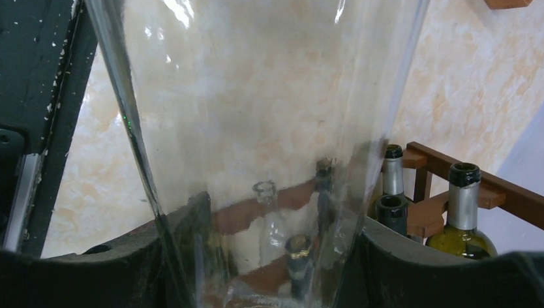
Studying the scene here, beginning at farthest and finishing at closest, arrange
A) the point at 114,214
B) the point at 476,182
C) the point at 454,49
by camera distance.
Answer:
1. the point at 454,49
2. the point at 114,214
3. the point at 476,182

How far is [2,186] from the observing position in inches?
10.67

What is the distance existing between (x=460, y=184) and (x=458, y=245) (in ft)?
0.23

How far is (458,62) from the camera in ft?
1.38

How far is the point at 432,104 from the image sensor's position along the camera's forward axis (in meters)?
0.43

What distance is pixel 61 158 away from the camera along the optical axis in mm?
291

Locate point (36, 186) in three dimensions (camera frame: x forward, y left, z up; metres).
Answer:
(0.293, 0.247, -0.034)

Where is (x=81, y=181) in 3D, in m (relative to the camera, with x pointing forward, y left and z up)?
(0.302, 0.205, -0.029)

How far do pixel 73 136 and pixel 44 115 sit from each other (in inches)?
1.17

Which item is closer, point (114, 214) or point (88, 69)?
point (88, 69)

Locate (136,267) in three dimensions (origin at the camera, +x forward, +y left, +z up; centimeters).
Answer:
(6.2, 3.0, -2.5)

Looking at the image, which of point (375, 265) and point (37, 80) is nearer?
point (375, 265)

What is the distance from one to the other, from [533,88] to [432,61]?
26.3 centimetres

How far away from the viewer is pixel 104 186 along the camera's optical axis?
312mm

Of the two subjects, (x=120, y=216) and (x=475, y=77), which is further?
(x=475, y=77)

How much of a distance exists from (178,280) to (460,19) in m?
0.48

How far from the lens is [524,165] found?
0.55 metres

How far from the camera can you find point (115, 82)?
277 mm

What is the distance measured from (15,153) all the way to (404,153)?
1.579ft

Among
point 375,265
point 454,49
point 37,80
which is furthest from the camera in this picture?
point 454,49

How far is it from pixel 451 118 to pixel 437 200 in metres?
0.20

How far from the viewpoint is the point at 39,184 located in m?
0.29

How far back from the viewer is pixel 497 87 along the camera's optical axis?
1.544 ft
